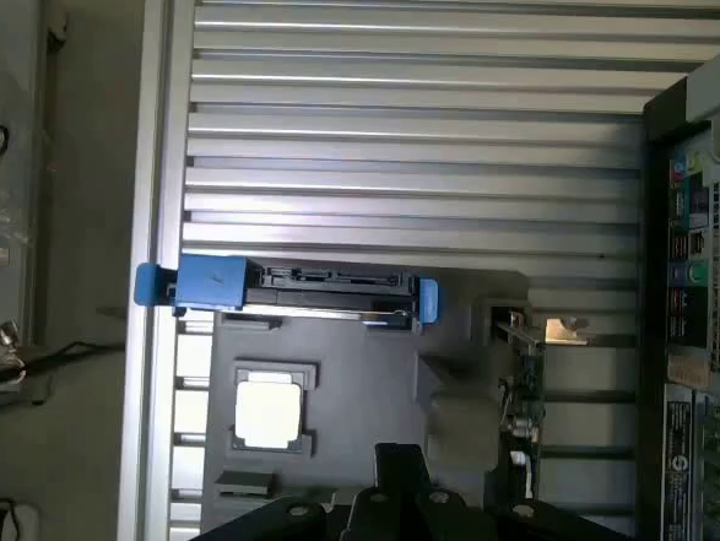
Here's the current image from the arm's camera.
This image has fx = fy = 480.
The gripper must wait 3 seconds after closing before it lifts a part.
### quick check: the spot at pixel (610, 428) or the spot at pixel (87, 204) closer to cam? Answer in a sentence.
The spot at pixel (610, 428) is closer to the camera.

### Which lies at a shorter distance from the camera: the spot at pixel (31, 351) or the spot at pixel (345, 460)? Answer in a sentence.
I'd say the spot at pixel (345, 460).

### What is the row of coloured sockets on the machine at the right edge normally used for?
Plugging in cables and devices

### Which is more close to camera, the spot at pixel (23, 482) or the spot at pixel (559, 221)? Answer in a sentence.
It's the spot at pixel (559, 221).

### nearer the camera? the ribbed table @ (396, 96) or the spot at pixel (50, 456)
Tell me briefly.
The ribbed table @ (396, 96), it seems.

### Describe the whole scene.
A dark tray holding several parts sits on a silver surface with long parallel slats. In the tray are a black and blue part, a bright square piece and a small upright circuit board. The black gripper is at the bottom, and a machine with many ports stands at the right edge.

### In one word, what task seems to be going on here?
Assembly

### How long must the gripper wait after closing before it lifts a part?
It must wait 3 seconds.

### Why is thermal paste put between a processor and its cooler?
To help heat transfer

